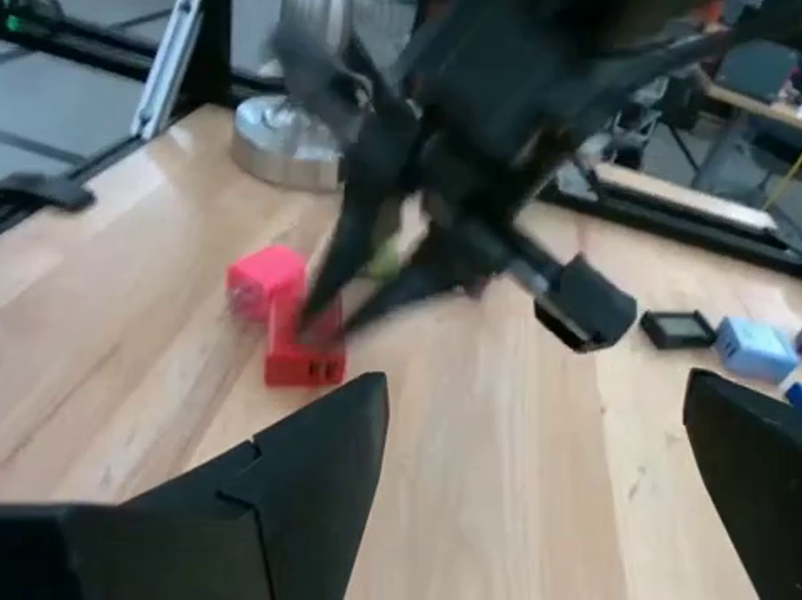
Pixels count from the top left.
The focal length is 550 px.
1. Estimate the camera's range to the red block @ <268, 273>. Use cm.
Approximately 33.4 cm.
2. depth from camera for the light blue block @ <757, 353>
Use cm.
43.9 cm or so.
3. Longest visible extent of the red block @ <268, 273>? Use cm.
5.4 cm, roughly.
